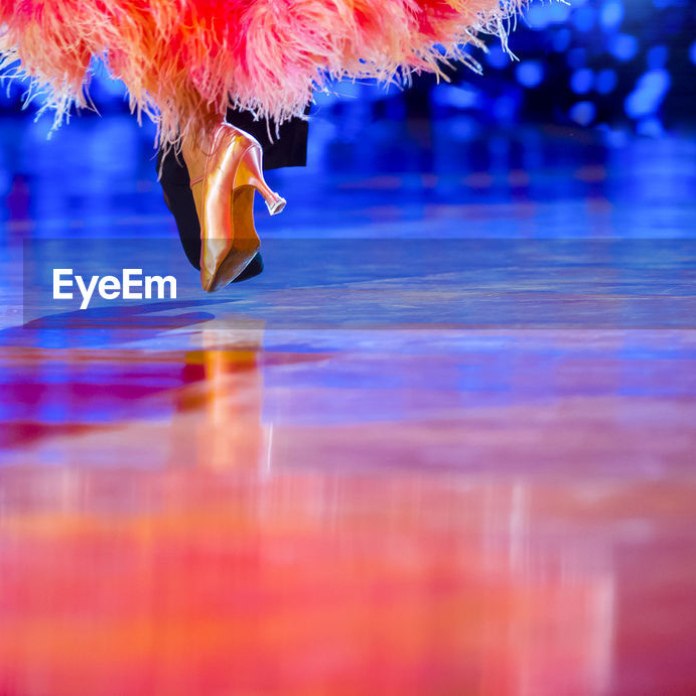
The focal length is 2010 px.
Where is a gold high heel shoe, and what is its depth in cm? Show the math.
Position in the image: (227, 202)
Edge pixels: (225, 285), (230, 125)
Size in the image = √((230 − 225)² + (285 − 125)²) = 160 px
Actual size ≈ 21.0 cm
Distance from the camera = focal length × actual size ÷ size in the image = 2010 × 21.0 ÷ 160 = 263.8 cm
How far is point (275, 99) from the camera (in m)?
2.528
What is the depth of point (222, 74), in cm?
256.7
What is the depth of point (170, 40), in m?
2.541
